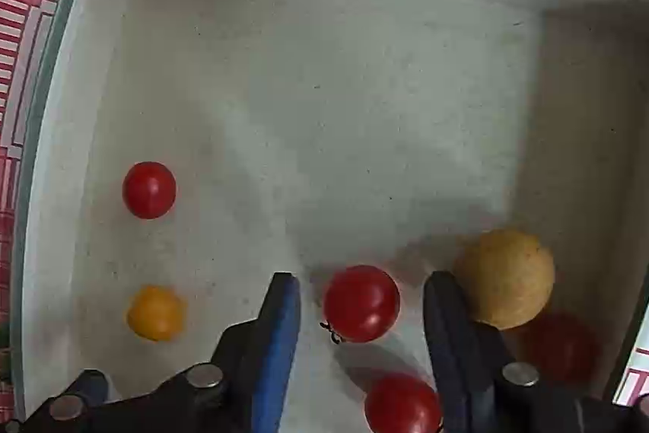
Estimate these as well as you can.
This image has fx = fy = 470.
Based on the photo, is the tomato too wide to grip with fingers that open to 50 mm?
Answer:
nope
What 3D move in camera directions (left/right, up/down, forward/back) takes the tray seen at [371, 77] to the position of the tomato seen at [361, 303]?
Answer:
left 3 mm / down 65 mm / back 22 mm
